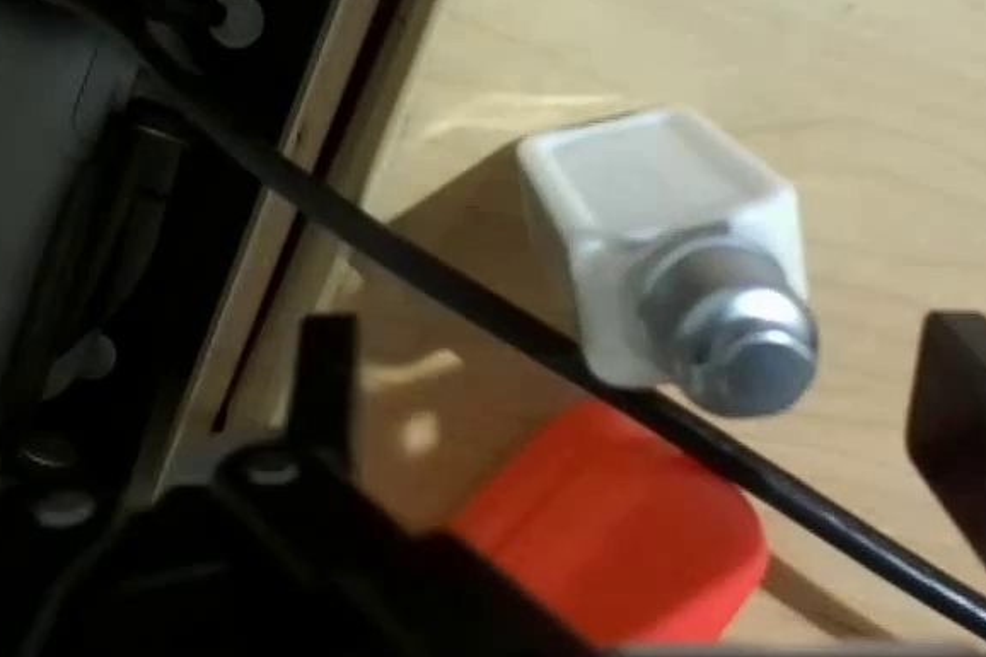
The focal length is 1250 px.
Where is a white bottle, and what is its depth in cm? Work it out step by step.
Pixel: (664, 212)
Edges: (573, 292), (801, 242)
Apparent span = sqrt((801 - 573)**2 + (292 - 242)**2) = 233 px
True span ~ 3.0 cm
Depth = focal length * true span / apparent span = 1250 * 3.0 / 233 = 16.1 cm
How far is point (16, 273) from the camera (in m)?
0.800
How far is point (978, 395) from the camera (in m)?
0.148
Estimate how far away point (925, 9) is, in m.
0.212
